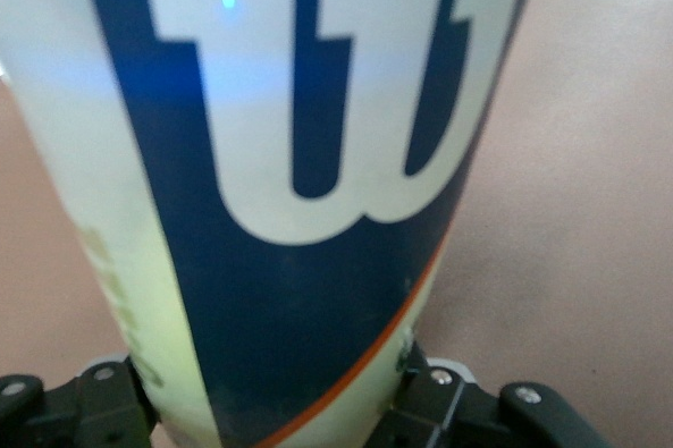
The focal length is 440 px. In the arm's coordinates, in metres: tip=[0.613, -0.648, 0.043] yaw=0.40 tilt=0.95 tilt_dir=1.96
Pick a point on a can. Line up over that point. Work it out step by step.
Can: pixel (253, 85)
Spot straight below the gripper: (290, 397)
Error right in the picture ≈ 0.003 m
Error up in the picture ≈ -0.038 m (measured parallel to the ground, though from here the point appears above the landing spot)
Picture right, in the arm's axes = (cos(yaw), sin(yaw)) = (cos(0.40), sin(0.40)) = (0.921, 0.389)
Picture up, in the arm's axes = (-sin(yaw), cos(yaw)) = (-0.389, 0.921)
Move = error right · picture right + error up · picture up = 0.003 · (0.921, 0.389) + (-0.038) · (-0.389, 0.921) = (0.018, -0.034) m
New position = tip + move = (0.613, -0.648) + (0.018, -0.034) = (0.631, -0.682) m
Length of the move = √(0.018² + (-0.034)²) = 0.038 m
Lined up to begin with (within 0.02 m)? 0.038 ≥ 0.02, so no
